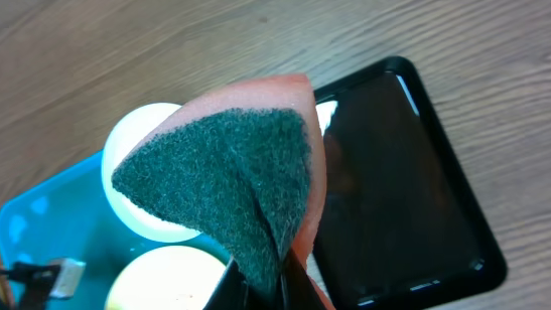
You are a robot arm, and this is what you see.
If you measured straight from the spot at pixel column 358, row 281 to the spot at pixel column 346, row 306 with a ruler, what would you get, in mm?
35 millimetres
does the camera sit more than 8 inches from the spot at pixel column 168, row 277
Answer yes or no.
Yes
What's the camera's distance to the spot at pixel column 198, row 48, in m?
0.454 metres
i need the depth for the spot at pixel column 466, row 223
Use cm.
38.5 centimetres
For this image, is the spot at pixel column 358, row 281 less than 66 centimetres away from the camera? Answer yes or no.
Yes
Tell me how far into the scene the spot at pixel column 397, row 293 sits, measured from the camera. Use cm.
40.0 centimetres
